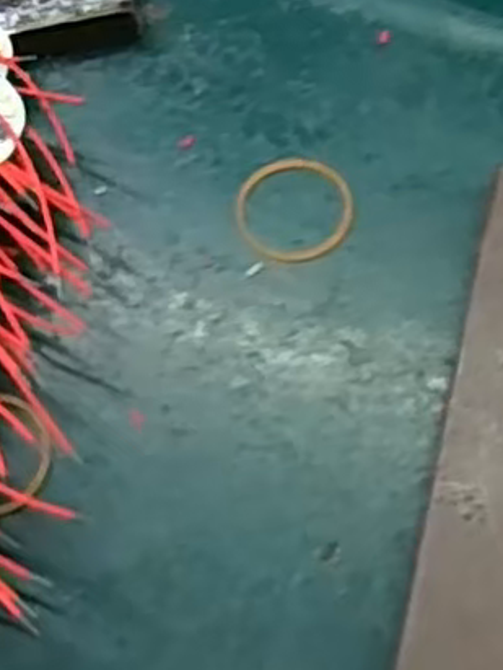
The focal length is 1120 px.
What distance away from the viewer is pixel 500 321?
0.958ft

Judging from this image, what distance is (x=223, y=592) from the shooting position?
11.50 inches

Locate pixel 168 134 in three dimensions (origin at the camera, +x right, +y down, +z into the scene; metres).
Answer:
(-0.025, -0.060, 0.330)

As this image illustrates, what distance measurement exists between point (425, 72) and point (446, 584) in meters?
0.147

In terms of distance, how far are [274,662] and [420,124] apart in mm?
152

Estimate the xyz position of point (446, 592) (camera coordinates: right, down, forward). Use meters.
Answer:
(0.046, 0.060, 0.274)

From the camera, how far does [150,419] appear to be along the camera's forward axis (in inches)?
12.04

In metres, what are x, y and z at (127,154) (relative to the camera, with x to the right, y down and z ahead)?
(-0.037, -0.054, 0.327)

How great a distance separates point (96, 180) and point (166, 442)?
0.261 ft

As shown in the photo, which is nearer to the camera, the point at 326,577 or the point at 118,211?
the point at 326,577

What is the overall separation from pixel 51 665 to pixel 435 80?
0.192 m

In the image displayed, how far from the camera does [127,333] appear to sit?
311mm

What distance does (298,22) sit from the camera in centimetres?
33.9

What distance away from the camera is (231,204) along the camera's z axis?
322mm

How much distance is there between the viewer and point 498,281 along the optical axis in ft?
0.968

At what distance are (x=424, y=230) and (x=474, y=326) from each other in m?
0.035

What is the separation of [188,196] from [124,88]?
4.2 centimetres

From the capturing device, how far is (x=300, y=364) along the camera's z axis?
12.10 inches

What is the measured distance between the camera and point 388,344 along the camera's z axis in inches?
12.05
